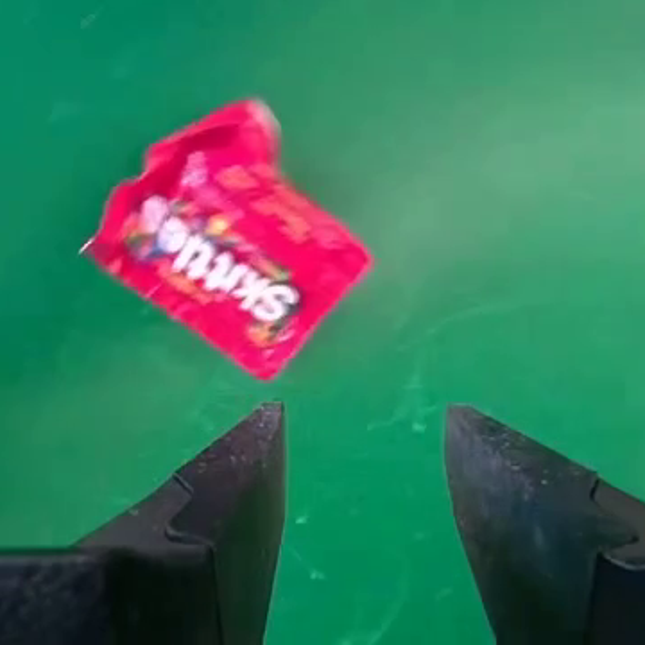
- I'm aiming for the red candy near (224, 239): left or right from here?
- Left
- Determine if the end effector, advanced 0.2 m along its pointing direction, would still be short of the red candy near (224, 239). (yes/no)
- No
